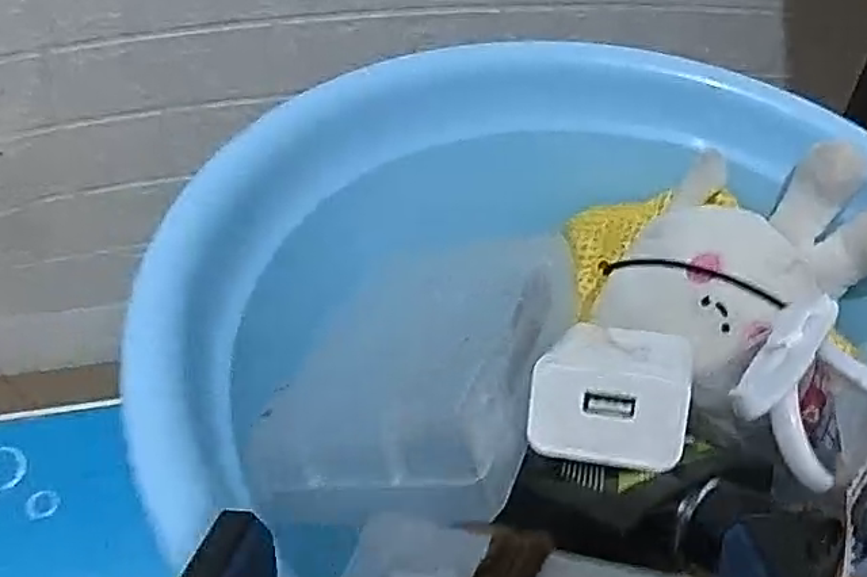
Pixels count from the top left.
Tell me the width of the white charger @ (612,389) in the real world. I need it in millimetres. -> roughly 39 millimetres
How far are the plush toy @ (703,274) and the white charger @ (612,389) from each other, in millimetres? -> roughly 72 millimetres
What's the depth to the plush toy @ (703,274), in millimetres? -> roughly 250 millimetres
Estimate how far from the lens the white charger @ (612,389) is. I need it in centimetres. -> roughly 19.6 centimetres
